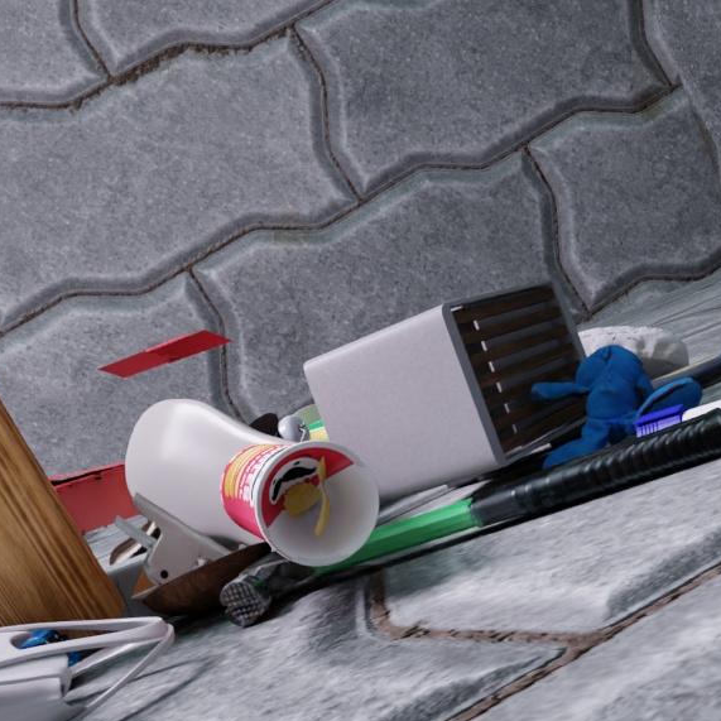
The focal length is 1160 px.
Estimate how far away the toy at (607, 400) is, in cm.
82.4
